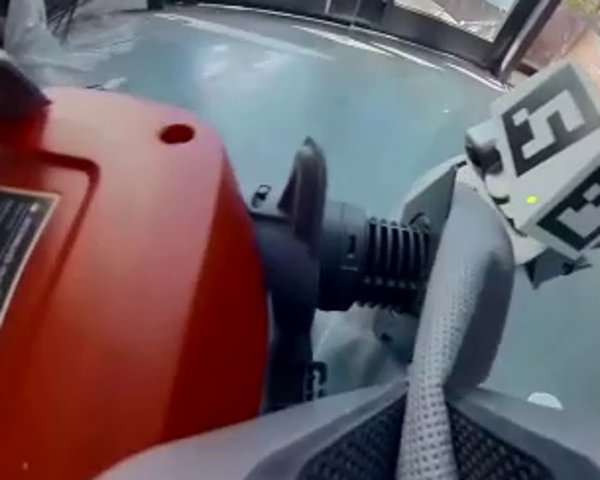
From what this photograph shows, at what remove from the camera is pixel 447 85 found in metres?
0.988

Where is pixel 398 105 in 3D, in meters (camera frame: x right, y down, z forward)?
(0.282, -0.428, 0.852)

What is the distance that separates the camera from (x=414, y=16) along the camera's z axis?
1042 millimetres

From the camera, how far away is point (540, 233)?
0.116 meters

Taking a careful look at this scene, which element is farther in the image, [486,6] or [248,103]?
[486,6]

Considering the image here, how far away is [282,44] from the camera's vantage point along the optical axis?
0.967 metres

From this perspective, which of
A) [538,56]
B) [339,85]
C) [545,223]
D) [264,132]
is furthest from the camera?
[538,56]

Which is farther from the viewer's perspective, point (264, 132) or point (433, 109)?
point (433, 109)

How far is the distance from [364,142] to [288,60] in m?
0.426

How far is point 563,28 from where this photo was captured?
0.901 meters

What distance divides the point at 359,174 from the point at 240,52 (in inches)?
23.77

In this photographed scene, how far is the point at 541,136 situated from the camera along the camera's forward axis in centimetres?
11.4

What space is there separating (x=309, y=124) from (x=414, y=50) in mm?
791

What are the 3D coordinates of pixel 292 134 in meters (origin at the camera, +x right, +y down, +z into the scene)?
(-0.027, -0.251, 0.723)

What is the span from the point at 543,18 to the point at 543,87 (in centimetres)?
146.3

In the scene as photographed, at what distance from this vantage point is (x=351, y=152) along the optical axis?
0.712 meters

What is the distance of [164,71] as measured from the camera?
32.08 inches
